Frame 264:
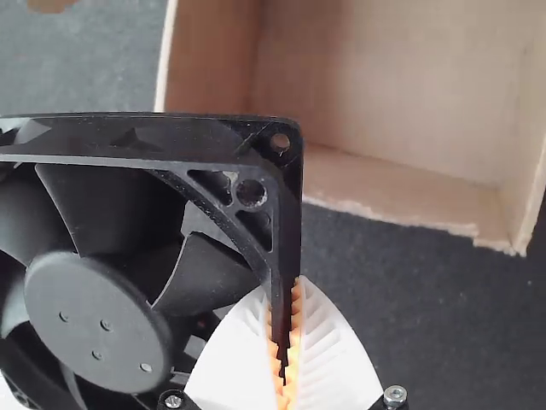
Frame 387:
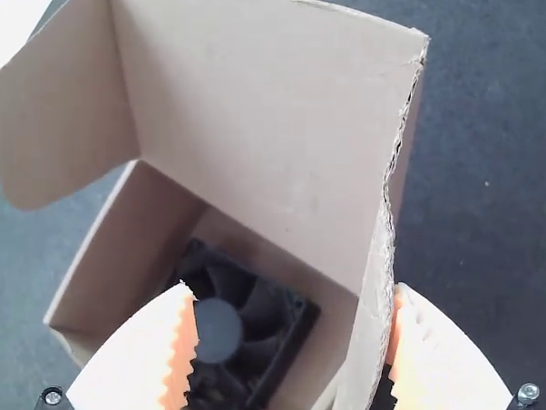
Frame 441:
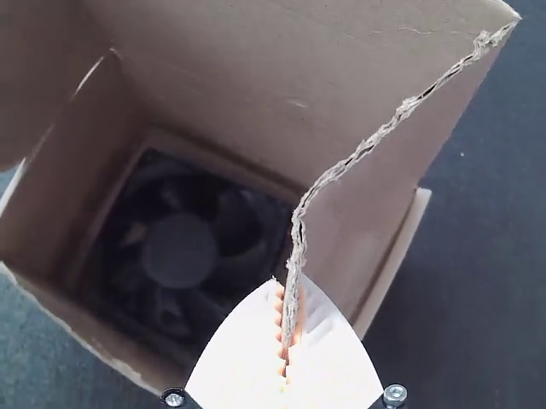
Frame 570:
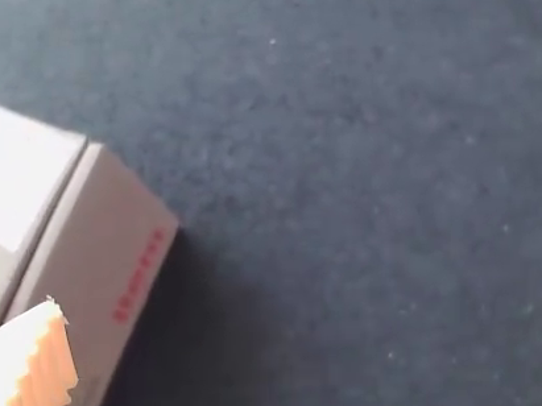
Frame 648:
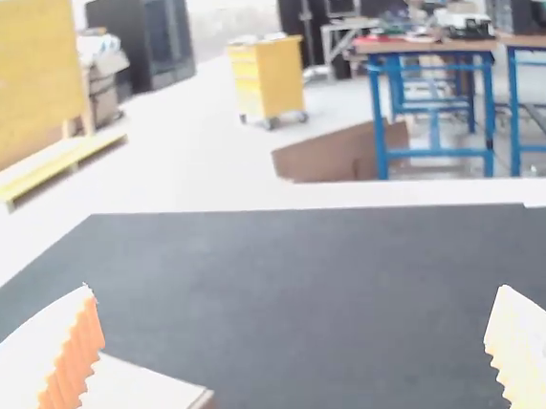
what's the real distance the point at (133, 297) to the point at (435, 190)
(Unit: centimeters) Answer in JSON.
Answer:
{"result_cm": 61.1}
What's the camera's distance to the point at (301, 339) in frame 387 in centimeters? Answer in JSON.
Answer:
{"result_cm": 30.5}
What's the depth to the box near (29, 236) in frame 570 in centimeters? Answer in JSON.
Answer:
{"result_cm": 24.1}
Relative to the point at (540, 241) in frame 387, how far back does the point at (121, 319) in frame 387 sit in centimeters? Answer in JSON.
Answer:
{"result_cm": 6.2}
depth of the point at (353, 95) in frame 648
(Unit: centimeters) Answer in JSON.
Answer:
{"result_cm": 557.6}
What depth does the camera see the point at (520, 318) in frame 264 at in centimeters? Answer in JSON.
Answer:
{"result_cm": 25.3}
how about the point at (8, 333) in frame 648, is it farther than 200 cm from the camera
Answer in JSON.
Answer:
{"result": false}
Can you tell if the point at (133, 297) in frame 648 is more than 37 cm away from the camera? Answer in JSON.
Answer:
{"result": true}
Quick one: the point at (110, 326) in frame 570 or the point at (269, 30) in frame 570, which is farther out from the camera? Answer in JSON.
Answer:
{"result": "point at (269, 30) in frame 570"}
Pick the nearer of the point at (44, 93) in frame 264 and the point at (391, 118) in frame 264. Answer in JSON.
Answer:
{"result": "point at (391, 118) in frame 264"}
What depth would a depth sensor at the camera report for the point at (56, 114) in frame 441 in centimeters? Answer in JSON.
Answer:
{"result_cm": 20.8}
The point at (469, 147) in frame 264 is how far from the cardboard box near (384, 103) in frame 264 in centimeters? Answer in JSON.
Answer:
{"result_cm": 5.3}
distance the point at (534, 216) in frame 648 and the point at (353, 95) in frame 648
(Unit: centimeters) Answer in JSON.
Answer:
{"result_cm": 491.6}
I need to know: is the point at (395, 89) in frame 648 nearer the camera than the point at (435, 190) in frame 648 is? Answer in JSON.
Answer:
{"result": false}
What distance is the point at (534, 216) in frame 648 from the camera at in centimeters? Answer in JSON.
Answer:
{"result_cm": 82.6}
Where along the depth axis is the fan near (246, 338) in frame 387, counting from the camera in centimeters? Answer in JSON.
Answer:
{"result_cm": 29.8}
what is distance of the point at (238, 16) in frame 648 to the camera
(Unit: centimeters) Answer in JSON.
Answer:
{"result_cm": 727.3}
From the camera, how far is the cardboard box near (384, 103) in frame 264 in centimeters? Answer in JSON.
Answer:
{"result_cm": 25.0}
